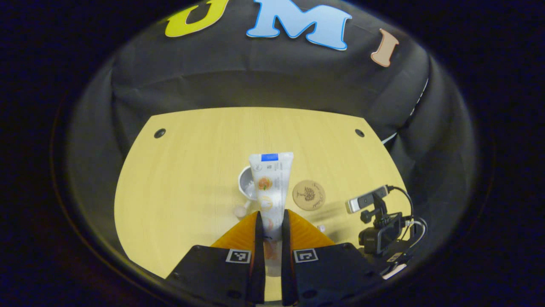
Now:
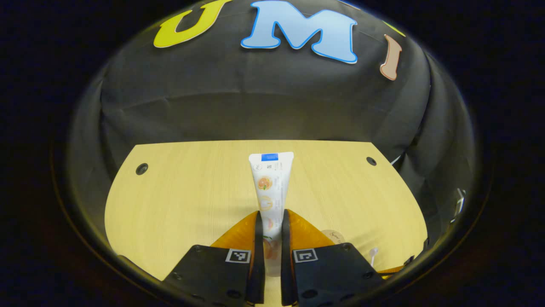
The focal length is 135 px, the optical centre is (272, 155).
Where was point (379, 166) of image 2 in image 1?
[366, 140]
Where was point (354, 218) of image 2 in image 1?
[333, 173]
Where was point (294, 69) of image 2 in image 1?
[291, 53]
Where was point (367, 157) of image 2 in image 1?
[357, 130]
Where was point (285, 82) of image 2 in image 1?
[283, 63]
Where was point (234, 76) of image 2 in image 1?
[242, 58]
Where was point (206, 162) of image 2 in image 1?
[217, 124]
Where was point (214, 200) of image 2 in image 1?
[223, 150]
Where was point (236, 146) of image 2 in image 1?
[242, 113]
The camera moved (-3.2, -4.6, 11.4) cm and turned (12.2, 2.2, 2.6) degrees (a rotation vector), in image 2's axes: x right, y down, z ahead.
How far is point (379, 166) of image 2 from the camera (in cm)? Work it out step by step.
In image 1: (366, 140)
Lens distortion: too large to triangulate
Depth ~ 46.4 cm
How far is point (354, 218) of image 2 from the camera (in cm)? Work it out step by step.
In image 1: (333, 173)
Lens distortion: too large to triangulate
Depth ~ 27.0 cm
